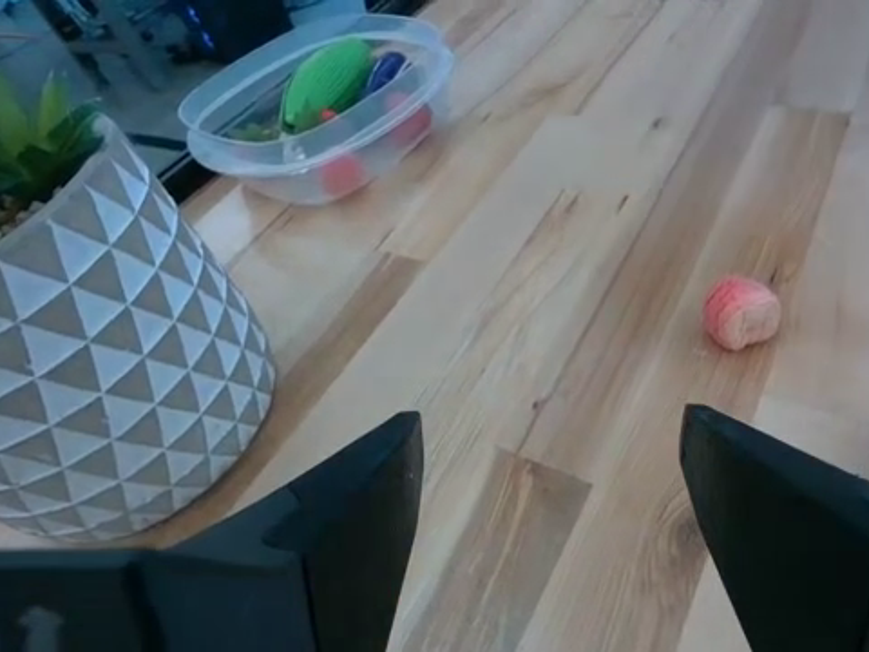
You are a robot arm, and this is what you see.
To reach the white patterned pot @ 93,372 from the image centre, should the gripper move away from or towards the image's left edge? towards
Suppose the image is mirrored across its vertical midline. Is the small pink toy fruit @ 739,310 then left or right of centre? left
